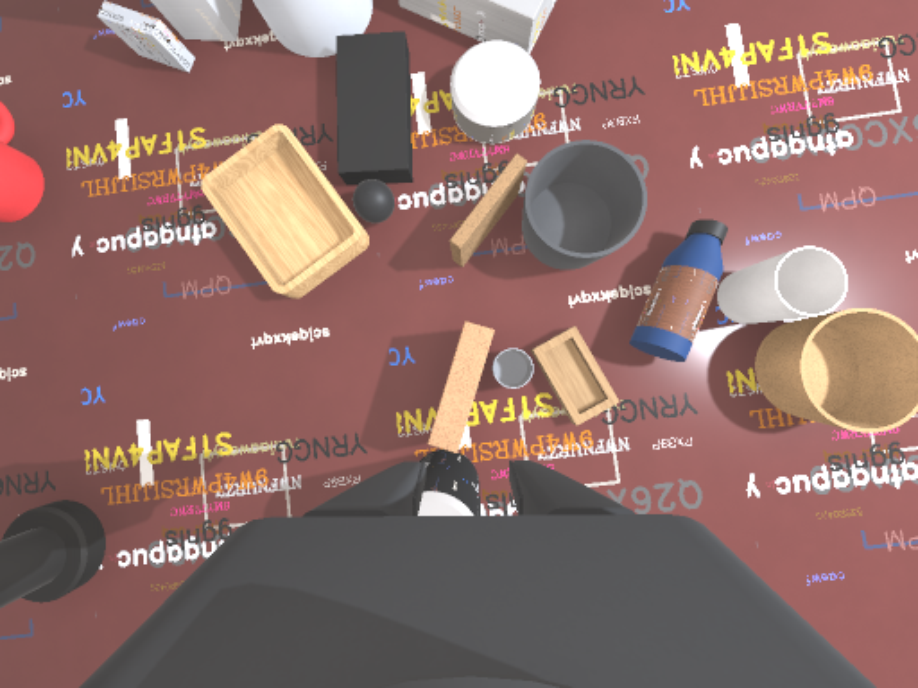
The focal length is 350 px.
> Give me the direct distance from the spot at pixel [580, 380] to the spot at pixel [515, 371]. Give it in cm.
6.2
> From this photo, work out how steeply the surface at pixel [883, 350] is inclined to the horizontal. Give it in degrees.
86
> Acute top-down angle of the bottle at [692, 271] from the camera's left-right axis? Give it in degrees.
66
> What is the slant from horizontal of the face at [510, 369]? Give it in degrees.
0
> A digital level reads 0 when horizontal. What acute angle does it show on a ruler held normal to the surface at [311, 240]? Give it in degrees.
90
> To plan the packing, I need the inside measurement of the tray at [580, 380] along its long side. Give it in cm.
6.6
